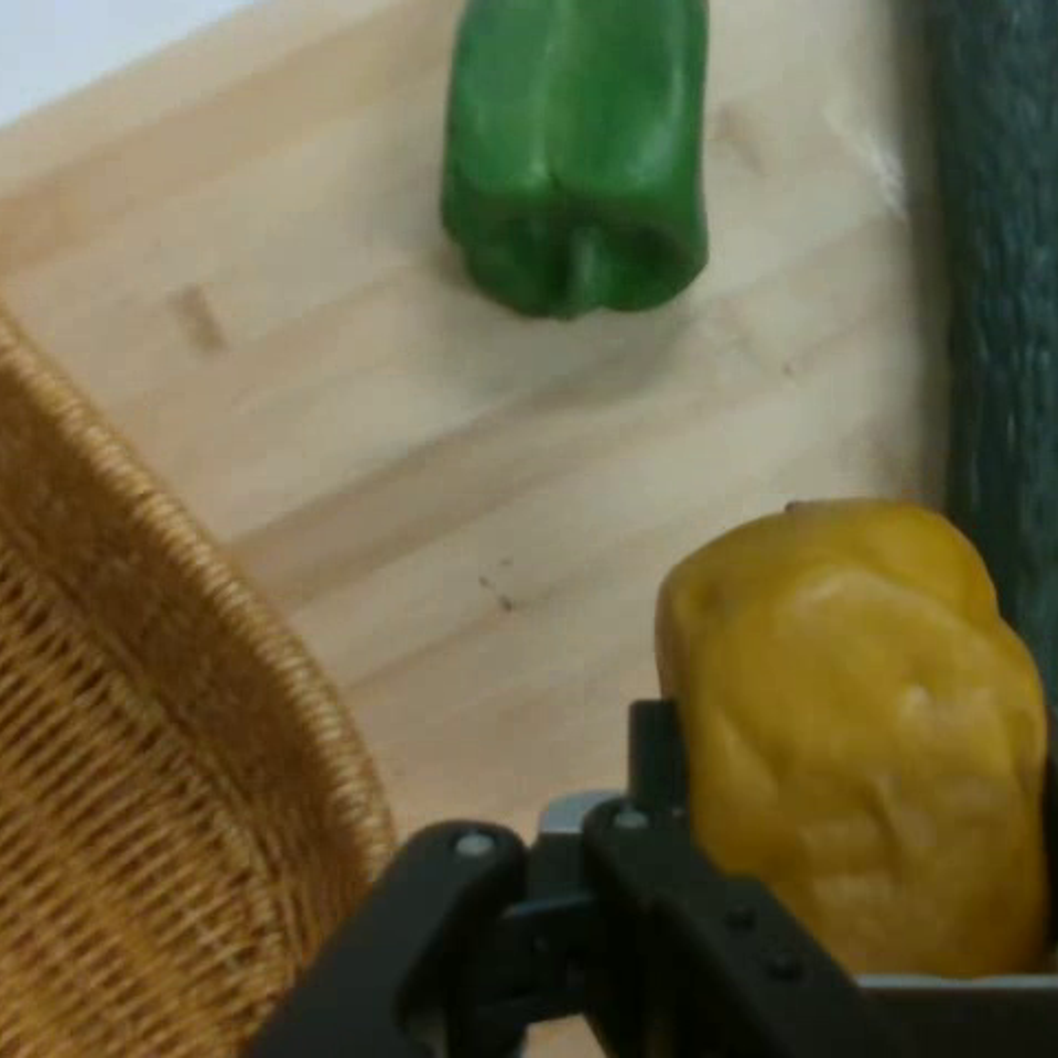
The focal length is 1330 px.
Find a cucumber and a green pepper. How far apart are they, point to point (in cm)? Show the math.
Cucumber: at (1010, 309), depth ≈ 30.9 cm
Green pepper: at (574, 144), depth ≈ 28.9 cm
Gap across the image ≈ 10.5 cm
Depth gap = 30.9 - 28.9 = 2.0 cm
Total distance = √(gap across the image² + depth gap²) = √(10.5² + 2.0²) = 10.7 cm
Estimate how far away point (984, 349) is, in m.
0.312
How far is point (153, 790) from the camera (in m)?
0.320
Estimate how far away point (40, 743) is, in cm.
32.2
